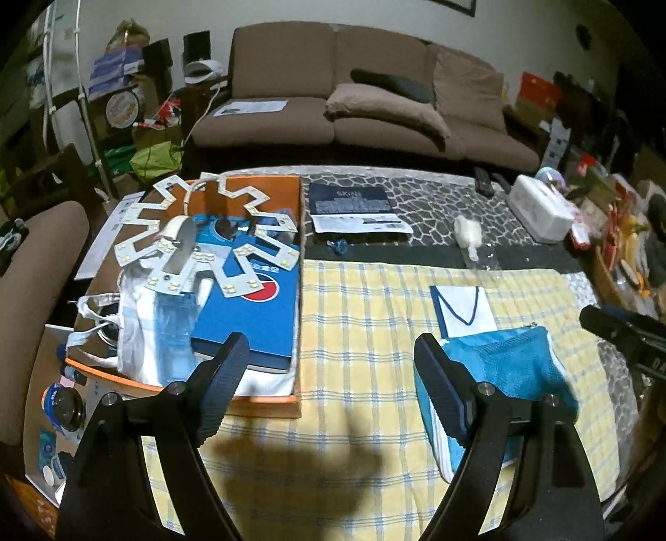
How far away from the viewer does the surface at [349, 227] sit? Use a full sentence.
The surface at [349, 227] is at a depth of 15.5 inches.
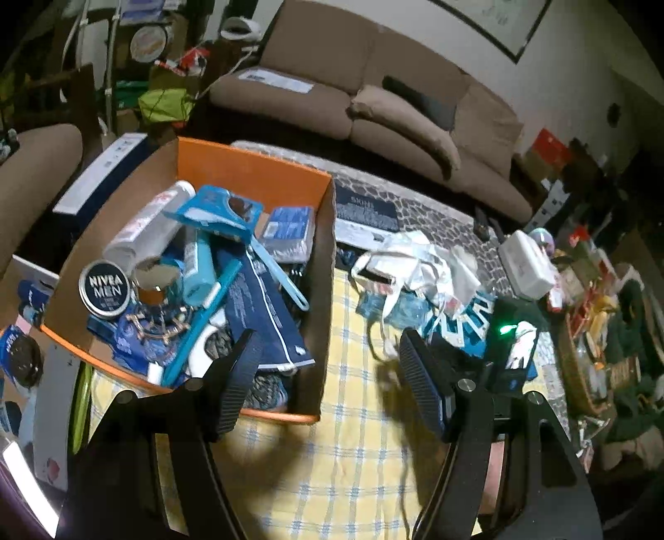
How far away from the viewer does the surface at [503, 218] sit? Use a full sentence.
The surface at [503, 218] is at a depth of 49.4 inches.
